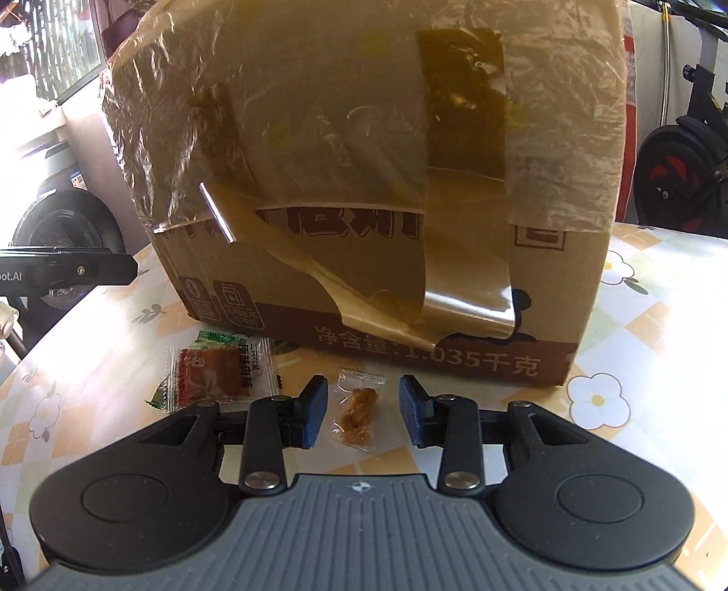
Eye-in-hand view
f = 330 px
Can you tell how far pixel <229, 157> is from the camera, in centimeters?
~14.0 centimeters.
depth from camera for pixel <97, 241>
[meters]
~0.889 meters.
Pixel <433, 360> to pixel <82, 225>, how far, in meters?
~1.205 meters.
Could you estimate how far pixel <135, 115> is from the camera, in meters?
~0.144 meters.
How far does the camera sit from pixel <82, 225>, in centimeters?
~83.2 centimeters.
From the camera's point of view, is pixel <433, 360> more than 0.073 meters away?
Yes.
